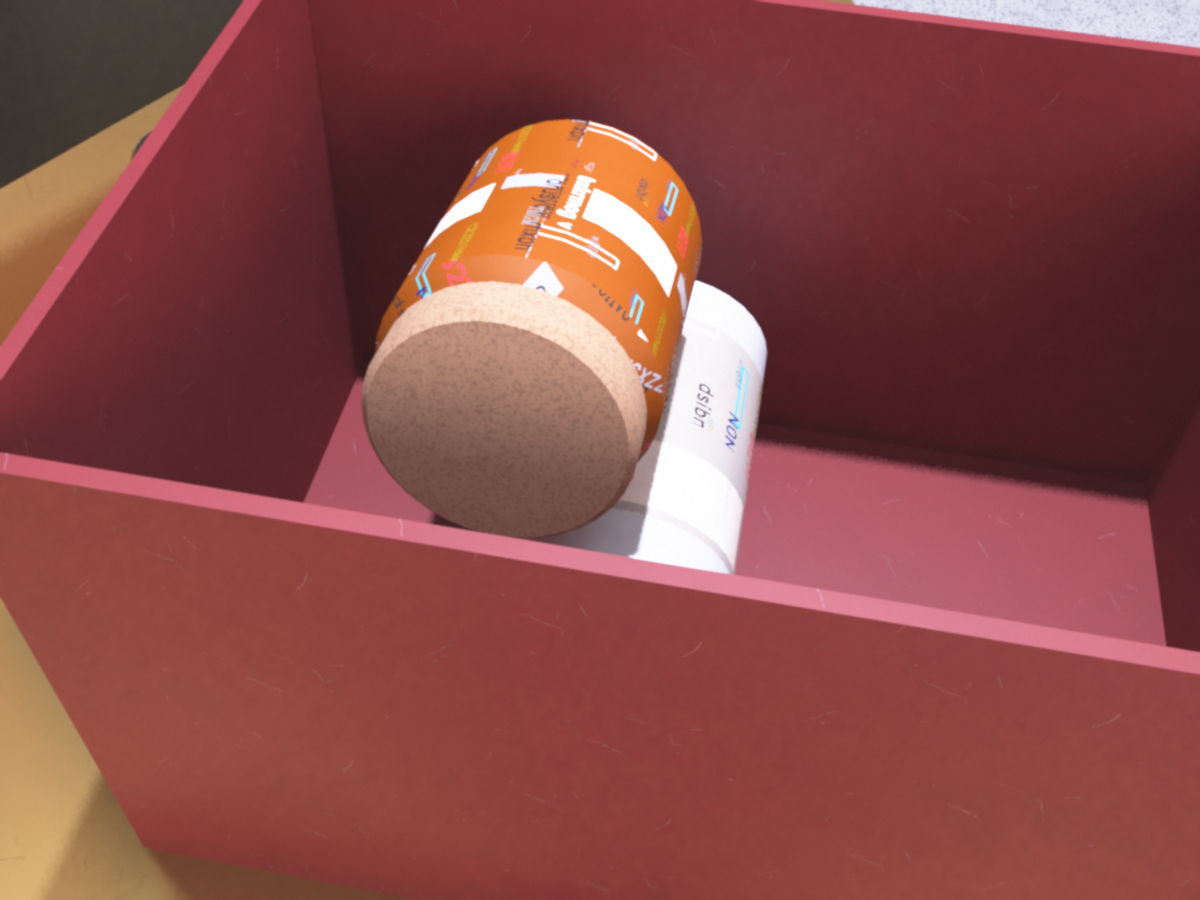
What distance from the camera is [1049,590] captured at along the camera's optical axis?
425 millimetres

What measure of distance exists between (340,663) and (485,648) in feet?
0.11

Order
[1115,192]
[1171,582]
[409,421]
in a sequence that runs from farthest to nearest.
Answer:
[1171,582]
[1115,192]
[409,421]

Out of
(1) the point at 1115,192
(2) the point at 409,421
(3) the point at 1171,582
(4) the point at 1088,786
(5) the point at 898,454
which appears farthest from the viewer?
(5) the point at 898,454

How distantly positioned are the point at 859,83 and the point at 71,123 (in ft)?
0.84

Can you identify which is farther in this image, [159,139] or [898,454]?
[898,454]

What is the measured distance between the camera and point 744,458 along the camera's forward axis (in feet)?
1.22

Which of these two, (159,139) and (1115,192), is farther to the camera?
(1115,192)

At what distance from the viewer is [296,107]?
374 mm

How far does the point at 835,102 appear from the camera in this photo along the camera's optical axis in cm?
36.4

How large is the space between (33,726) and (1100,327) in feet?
1.16

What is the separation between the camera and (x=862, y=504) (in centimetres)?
44.6

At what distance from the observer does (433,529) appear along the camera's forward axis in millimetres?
225

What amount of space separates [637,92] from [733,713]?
0.20 m

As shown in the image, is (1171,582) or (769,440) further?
(769,440)

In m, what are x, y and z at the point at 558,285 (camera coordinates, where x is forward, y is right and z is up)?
(0.278, -0.009, 0.036)

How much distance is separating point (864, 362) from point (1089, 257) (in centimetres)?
8.2

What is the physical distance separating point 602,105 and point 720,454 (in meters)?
0.11

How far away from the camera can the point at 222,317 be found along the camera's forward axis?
1.131 feet

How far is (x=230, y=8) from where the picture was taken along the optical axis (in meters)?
0.45

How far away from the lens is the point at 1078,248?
1.269 feet

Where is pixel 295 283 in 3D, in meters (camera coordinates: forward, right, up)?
(0.397, -0.095, 0.052)

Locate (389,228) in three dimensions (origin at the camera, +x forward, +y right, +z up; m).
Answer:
(0.431, -0.071, 0.075)
